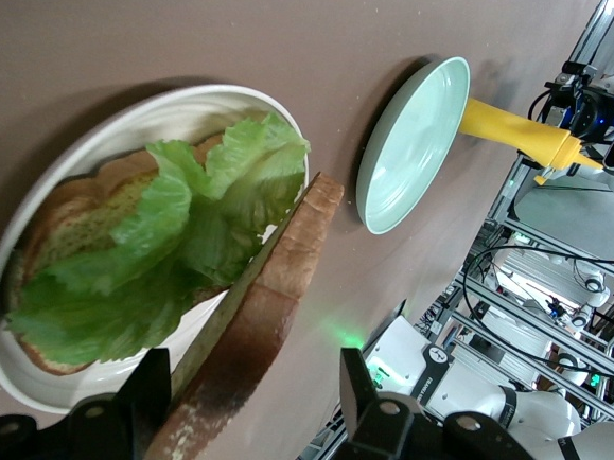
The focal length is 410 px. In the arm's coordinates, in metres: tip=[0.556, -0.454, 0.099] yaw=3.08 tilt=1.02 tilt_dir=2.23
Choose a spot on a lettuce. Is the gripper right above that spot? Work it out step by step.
Lettuce: at (172, 253)
Going straight down, the gripper lands at: (152, 272)
Error right in the picture ~ 0.013 m
Error up in the picture ~ -0.001 m
Picture right, in the arm's axes = (cos(yaw), sin(yaw)) = (cos(3.08), sin(3.08)) = (-0.998, 0.062)
Picture up, in the arm's axes = (-sin(yaw), cos(yaw)) = (-0.062, -0.998)
Move = error right * picture right + error up * picture up = 0.013 * (-0.998, 0.062) + (-0.001) * (-0.062, -0.998) = (-0.013, 0.002) m
New position = tip + move = (0.556, -0.454) + (-0.013, 0.002) = (0.543, -0.452) m
Length of the move = sqrt((-0.013)**2 + 0.002**2) = 0.013 m
Lined up (within 0.02 m)? 0.013 < 0.02, so yes
